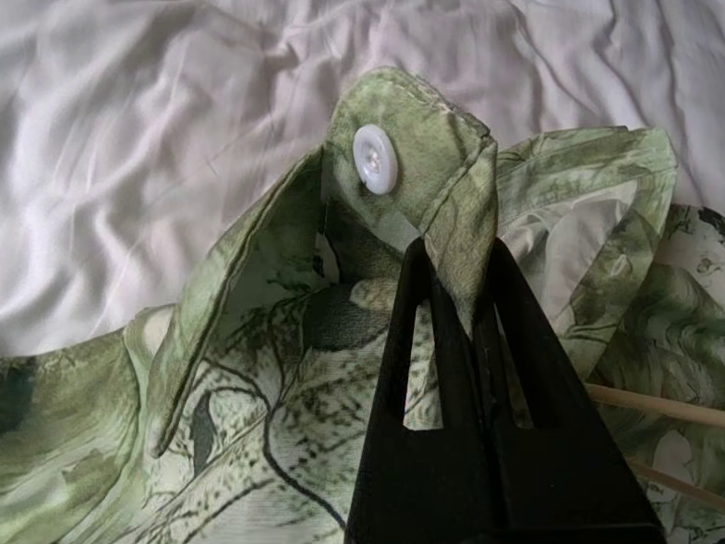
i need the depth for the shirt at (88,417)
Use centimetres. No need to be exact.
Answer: ~26 cm
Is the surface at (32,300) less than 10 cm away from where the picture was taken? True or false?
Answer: false
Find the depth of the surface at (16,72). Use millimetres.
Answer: ~331 mm
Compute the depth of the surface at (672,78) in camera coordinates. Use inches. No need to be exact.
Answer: ~18 in
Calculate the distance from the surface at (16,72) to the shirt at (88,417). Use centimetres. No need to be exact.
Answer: ~19 cm
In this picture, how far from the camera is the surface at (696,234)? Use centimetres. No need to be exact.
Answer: ~37 cm
